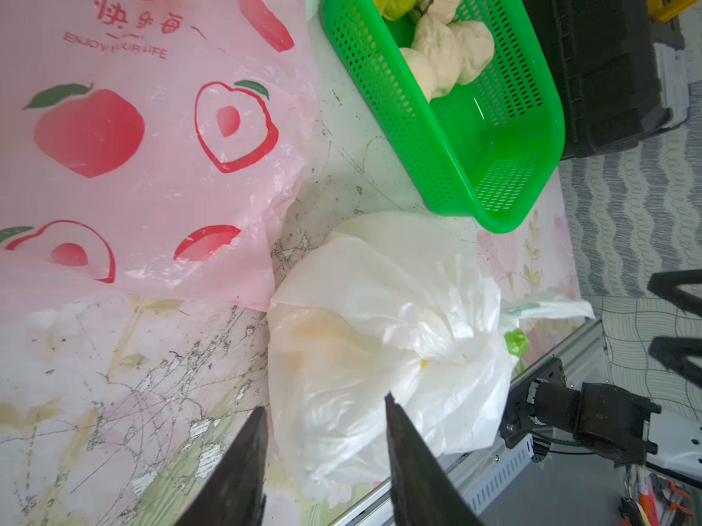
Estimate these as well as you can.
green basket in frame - Yes
